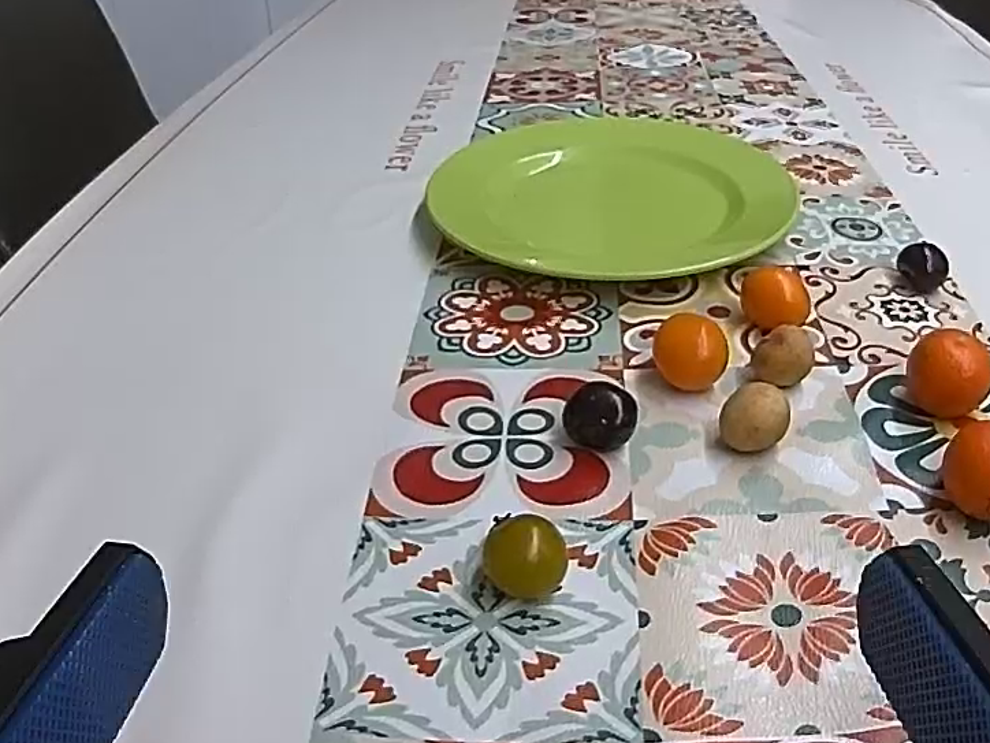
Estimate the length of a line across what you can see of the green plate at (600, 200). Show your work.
True size ≈ 21.8 cm
Opposite edges: (425, 199), (797, 199)
Apparent size = 797 − 425 = 372 px
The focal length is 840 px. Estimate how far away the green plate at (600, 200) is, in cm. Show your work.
Distance = focal length × true size ÷ apparent size = 840 × 21.8 ÷ 372 = 49.2 cm
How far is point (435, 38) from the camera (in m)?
0.896
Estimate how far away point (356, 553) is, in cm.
29.0
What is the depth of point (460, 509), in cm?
30.7
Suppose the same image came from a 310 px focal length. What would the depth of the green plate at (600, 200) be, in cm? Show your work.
Distance = focal length × true size ÷ apparent size = 310 × 21.8 ÷ 372 = 18.2 cm
